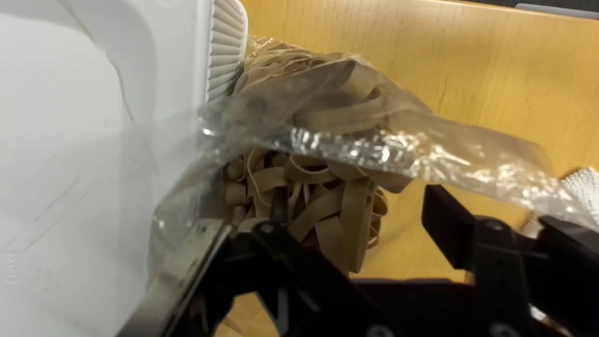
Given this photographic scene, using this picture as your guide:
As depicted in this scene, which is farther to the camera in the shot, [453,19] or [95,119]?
[453,19]

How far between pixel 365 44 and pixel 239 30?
0.12 metres

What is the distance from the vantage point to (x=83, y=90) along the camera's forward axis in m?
0.17

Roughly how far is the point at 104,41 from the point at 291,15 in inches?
7.68

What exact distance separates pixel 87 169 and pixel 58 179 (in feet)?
0.06

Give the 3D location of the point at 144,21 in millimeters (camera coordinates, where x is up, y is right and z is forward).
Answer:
(71, -75, 167)

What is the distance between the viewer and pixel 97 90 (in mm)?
176

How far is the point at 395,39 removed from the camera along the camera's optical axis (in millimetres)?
334

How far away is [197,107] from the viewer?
0.18 meters

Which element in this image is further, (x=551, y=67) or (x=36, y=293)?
(x=551, y=67)

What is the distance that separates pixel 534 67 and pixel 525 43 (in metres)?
0.03

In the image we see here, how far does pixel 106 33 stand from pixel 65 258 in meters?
0.13

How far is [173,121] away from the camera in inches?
7.13

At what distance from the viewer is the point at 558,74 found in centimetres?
35.0

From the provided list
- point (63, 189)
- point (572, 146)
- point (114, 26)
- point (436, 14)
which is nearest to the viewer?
point (114, 26)

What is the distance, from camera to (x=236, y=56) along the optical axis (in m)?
0.28

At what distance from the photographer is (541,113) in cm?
35.9

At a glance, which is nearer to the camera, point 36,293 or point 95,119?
point 95,119

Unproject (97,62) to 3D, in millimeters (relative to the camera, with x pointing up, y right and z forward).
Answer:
(53, -101, 172)

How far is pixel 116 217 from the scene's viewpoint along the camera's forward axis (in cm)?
19.4

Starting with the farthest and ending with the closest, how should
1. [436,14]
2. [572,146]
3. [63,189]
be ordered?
[572,146], [436,14], [63,189]

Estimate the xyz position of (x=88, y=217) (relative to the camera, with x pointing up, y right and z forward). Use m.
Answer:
(-0.027, -0.118, 0.193)

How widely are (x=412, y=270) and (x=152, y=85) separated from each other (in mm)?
346
